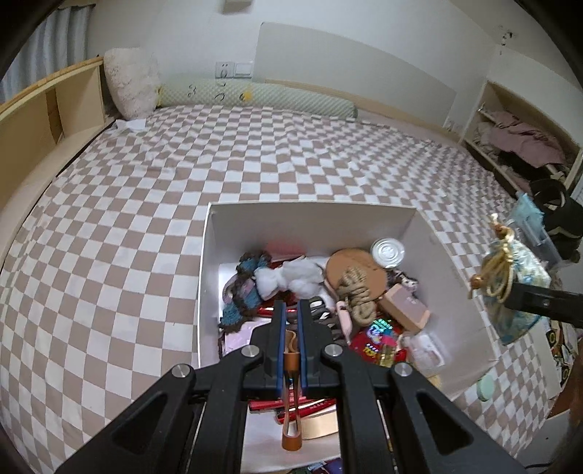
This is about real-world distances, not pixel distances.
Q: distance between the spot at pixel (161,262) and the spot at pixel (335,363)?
The straight-line distance between the spot at pixel (161,262) and the spot at pixel (335,363) is 320mm.

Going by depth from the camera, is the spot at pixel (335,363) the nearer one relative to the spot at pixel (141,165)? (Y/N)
Y

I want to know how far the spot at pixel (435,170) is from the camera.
The spot at pixel (435,170) is at a depth of 699mm.

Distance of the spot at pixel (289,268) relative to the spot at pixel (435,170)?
The direct distance between the spot at pixel (435,170) and the spot at pixel (289,268) works out to 791mm.

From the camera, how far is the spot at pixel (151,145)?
The z-distance from the camera to the spot at pixel (151,145) is 490mm.

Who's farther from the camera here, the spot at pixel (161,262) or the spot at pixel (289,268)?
Comparing how far the spot at pixel (161,262) and the spot at pixel (289,268) are from the camera, the farther is the spot at pixel (161,262).

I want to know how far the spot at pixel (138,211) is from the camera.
The spot at pixel (138,211) lies at roughly 356mm from the camera.

